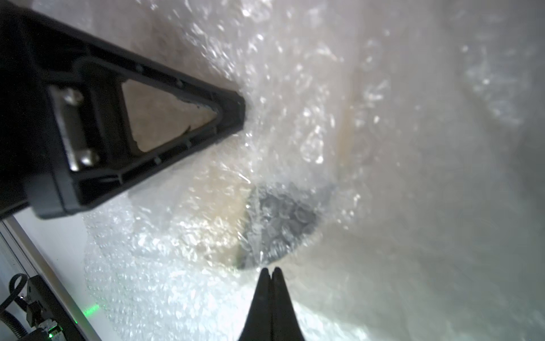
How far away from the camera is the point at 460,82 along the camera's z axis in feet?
0.243

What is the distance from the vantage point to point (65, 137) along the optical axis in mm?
67

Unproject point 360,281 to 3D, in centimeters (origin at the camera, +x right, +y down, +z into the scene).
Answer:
(4.8, 5.6, 10.2)

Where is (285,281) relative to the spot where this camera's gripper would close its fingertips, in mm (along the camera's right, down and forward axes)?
(9, 14, 23)

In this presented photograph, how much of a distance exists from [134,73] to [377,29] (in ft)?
0.327

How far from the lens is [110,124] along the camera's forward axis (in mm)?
81

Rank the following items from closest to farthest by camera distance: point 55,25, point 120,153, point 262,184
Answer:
point 55,25 < point 120,153 < point 262,184

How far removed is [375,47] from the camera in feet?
0.260

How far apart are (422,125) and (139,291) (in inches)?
9.58

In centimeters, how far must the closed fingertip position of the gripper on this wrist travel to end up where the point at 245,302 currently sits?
5.6

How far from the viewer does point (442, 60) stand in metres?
0.075

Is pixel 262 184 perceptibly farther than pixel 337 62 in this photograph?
Yes

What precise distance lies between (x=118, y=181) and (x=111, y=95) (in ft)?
0.113

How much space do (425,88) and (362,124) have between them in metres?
0.026

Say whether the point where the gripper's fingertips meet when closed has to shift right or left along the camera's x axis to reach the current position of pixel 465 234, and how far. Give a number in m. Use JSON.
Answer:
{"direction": "right", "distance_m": 0.082}

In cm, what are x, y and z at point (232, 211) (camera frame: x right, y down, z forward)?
(-2.4, 2.5, 12.2)

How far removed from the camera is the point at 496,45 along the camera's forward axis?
69mm

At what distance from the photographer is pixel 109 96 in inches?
3.18

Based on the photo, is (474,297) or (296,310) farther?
(296,310)

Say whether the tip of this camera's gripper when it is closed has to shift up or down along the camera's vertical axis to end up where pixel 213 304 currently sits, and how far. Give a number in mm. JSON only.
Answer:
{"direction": "down", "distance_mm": 44}

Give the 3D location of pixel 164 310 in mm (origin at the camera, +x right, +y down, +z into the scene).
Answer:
(-91, 114, 164)

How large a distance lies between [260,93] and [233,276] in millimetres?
114

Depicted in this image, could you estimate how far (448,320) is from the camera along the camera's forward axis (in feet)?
0.289

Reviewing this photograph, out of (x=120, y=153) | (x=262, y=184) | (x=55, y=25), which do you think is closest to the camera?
(x=55, y=25)

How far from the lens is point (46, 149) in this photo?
6.6 centimetres

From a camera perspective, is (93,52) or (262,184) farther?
(262,184)

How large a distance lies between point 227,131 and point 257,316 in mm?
73
